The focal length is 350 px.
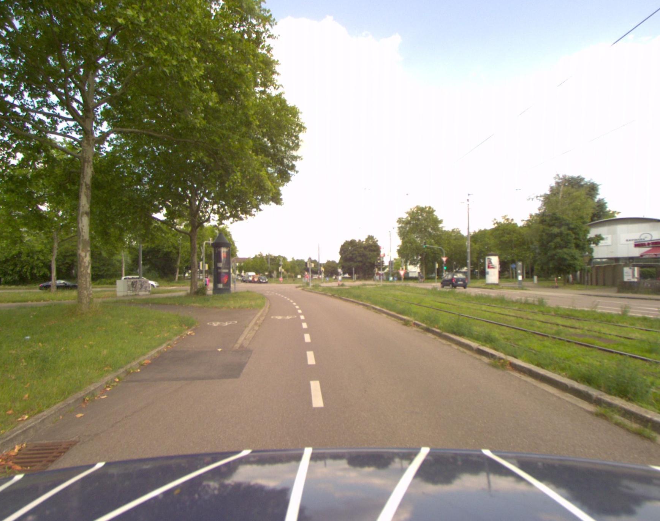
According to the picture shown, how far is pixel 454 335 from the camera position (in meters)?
7.64

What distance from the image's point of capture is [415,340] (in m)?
8.27

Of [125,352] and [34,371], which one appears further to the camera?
[125,352]

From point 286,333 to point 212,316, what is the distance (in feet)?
15.1

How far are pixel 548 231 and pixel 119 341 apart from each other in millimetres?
41136

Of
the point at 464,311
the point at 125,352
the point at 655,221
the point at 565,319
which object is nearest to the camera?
the point at 125,352

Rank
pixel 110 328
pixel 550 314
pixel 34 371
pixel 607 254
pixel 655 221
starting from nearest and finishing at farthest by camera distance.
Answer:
1. pixel 34 371
2. pixel 110 328
3. pixel 550 314
4. pixel 655 221
5. pixel 607 254

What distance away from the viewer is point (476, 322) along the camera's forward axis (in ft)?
37.2

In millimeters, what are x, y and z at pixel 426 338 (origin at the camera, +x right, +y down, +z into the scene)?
(2295, 1913, 8527)

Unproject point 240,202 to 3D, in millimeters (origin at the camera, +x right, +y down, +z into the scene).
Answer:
(-5306, -3349, 19934)

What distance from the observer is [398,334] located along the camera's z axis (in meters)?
9.10

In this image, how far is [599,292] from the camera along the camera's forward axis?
29.9 metres

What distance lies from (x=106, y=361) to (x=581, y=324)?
12.8 meters

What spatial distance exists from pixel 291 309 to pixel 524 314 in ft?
31.4

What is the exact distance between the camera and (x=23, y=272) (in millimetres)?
47024

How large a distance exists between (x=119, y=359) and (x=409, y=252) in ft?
257

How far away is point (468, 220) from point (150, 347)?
4322 cm

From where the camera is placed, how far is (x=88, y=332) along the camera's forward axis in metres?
8.21

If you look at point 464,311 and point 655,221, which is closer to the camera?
point 464,311

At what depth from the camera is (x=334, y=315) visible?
43.8 ft

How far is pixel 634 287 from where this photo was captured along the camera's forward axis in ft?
88.0

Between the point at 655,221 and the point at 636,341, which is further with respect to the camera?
the point at 655,221

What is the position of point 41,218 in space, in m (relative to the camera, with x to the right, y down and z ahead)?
(-12.65, -1.82, 14.42)
